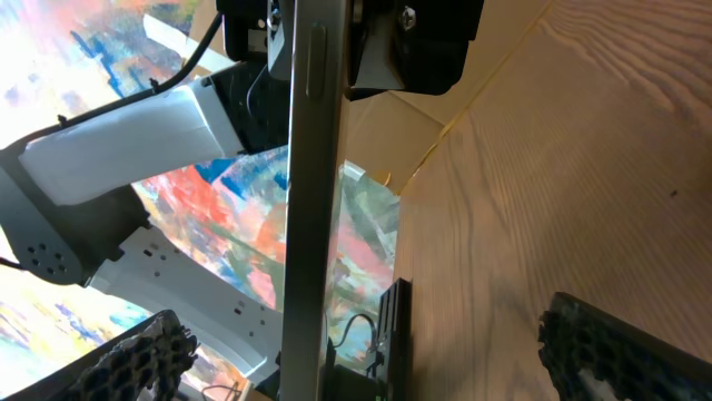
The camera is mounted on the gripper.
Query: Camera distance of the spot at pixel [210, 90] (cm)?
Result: 22.4 cm
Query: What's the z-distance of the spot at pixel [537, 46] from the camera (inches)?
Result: 23.5 in
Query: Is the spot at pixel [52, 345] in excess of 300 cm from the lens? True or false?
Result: false
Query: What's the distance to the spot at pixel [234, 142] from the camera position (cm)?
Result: 23.8 cm
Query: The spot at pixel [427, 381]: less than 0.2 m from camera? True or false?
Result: false
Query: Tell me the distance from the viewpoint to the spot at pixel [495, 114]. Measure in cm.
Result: 61.5 cm
